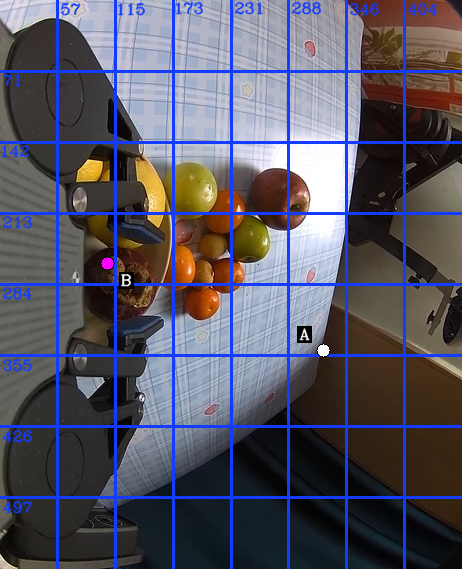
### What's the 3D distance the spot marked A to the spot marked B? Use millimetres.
Approx. 631 mm.

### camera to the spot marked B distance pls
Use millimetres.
Approx. 163 mm.

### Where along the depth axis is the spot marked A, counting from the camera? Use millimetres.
Approx. 652 mm.

